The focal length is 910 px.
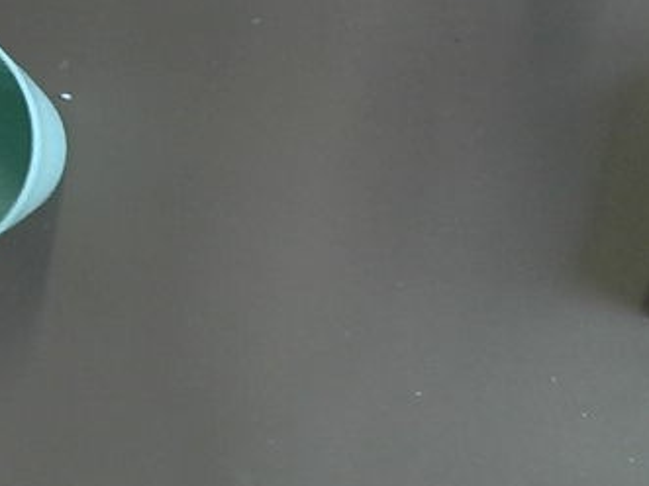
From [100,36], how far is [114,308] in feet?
0.345

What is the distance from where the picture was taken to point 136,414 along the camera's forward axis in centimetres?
35.5

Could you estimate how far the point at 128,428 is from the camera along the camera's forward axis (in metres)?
0.356

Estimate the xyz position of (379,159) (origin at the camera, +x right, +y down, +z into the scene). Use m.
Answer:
(0.021, -0.032, 0.353)

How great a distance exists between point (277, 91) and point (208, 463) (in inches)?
5.86

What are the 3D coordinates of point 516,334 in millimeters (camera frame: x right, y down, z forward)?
(76, 36, 361)

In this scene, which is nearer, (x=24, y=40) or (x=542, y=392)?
(x=24, y=40)

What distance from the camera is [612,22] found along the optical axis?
354 millimetres

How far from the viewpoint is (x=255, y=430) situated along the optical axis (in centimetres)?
35.8

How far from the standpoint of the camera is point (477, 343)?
0.361 metres

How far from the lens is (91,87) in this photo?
34.4 centimetres

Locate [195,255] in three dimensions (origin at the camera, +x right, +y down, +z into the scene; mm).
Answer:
(-50, 5, 352)

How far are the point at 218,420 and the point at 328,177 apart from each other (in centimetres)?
10.5

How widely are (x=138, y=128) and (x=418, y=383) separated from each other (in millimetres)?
148

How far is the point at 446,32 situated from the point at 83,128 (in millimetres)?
145

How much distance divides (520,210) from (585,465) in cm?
10.6

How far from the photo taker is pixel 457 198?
0.356m

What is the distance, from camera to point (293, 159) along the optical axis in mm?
351

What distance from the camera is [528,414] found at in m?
0.364
